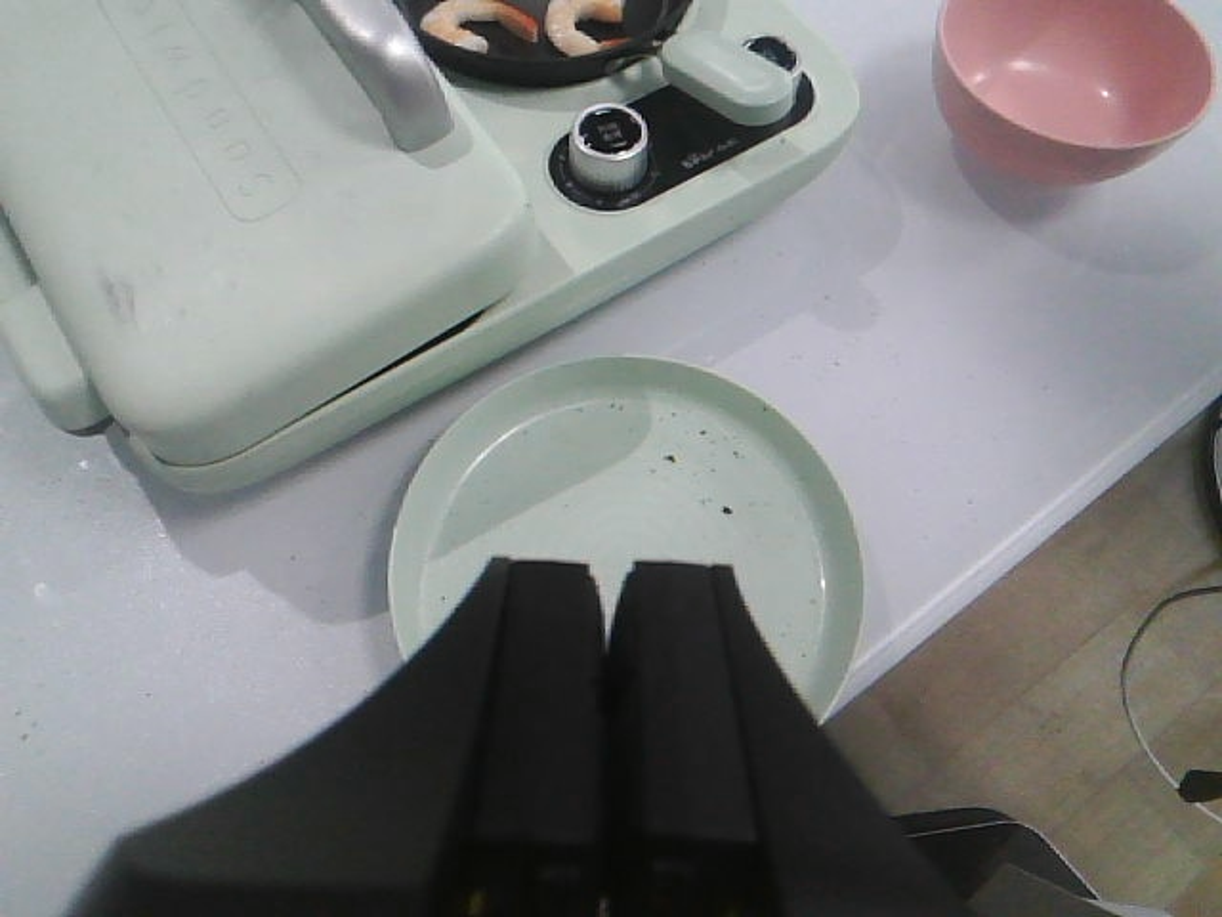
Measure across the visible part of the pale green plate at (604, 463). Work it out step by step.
Actual span ≈ 18.2 cm
Edge pixels: (409, 490), (857, 554)
Span in pixels = √((857 − 409)² + (554 − 490)²) = 453 px
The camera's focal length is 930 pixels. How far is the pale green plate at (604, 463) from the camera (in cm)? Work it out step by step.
Distance = focal length × actual span / span in pixels = 930 × 18.2 / 453 = 37.4 cm
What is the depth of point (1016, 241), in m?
0.476
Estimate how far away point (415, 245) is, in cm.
33.3
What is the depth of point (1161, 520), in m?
1.266
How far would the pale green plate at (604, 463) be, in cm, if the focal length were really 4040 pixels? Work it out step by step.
Distance = focal length × actual span / span in pixels = 4040 × 18.2 / 453 = 162.3 cm
